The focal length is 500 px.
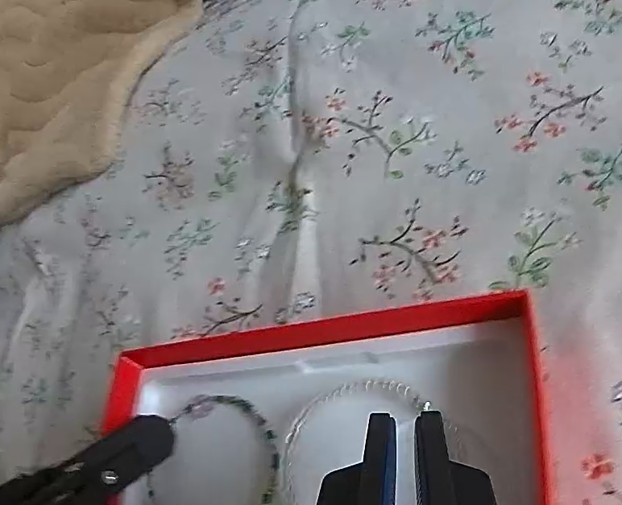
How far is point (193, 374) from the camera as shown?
20.7 centimetres

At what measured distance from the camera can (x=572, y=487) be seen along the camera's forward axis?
14.6 cm

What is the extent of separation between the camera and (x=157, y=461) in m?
0.18

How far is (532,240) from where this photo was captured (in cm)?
20.3

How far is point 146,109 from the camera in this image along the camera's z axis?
41.9 cm

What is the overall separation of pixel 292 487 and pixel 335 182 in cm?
17.0

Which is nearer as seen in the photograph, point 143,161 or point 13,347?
point 143,161

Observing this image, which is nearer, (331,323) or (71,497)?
(71,497)

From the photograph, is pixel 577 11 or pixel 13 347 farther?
pixel 13 347

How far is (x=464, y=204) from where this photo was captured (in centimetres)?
23.1

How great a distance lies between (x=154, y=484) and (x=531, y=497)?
155 millimetres

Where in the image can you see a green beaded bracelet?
(263, 444)

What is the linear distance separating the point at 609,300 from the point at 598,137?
0.292 ft

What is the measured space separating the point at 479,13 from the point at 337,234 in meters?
0.16

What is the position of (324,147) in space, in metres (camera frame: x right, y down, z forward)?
(0.007, -0.061, 0.287)

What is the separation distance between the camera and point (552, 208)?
8.04 inches

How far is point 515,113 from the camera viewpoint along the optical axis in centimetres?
24.2

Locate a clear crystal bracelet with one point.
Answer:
(340, 399)

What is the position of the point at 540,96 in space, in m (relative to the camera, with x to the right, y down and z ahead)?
(0.118, -0.087, 0.237)
